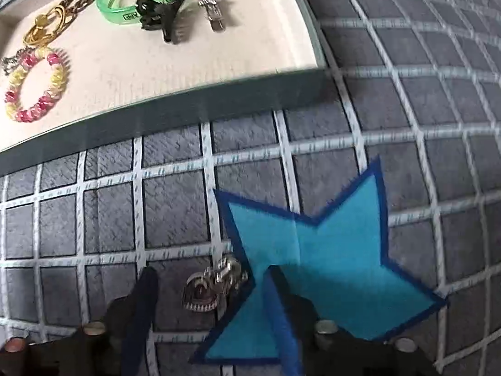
Query: Please identify which of the blue star and the tray is nearest the camera. Reply in plain English.
Result: I'd say the blue star.
Query: Set the gripper width for the dark heart pendant seen at 199,295: how wide is it? Reply in plain English.
Result: Approximately 1.7cm.
Query: What's the spatial distance between the tray seen at 131,84 and the grey grid-patterned cloth seen at 441,130? Reply in plain English.
Result: approx 19.2cm
